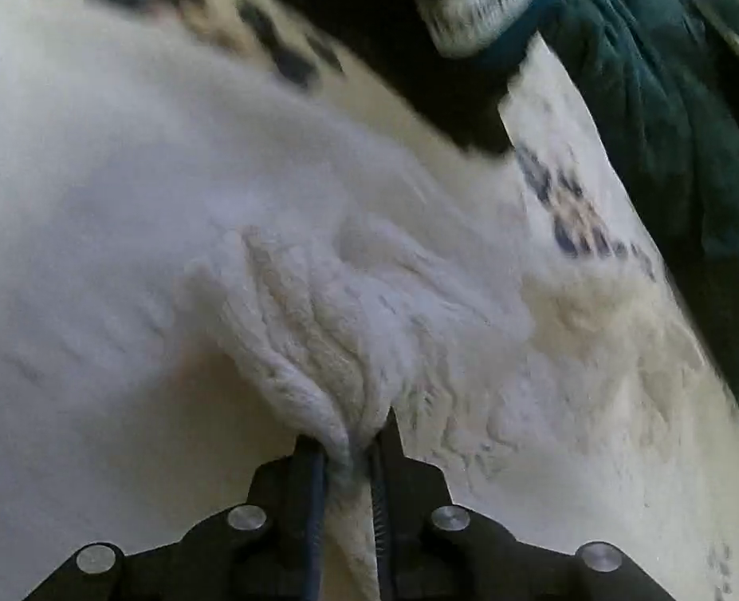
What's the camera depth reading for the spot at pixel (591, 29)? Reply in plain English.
The camera is separated from the spot at pixel (591, 29) by 37.6 cm.
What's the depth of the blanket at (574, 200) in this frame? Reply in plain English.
The blanket at (574, 200) has a depth from the camera of 29.2 cm.
